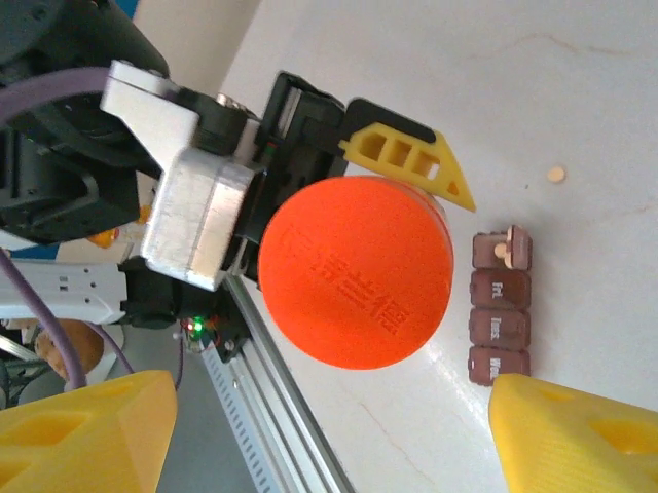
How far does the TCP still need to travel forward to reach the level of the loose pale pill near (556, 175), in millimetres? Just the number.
219
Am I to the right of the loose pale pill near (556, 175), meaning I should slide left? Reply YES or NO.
NO.
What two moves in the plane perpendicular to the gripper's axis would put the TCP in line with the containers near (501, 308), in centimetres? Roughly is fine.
right 12; down 10
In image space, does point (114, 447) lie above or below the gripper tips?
Below.
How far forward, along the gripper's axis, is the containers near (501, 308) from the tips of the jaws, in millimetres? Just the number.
172
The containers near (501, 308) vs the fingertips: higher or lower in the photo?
Higher.
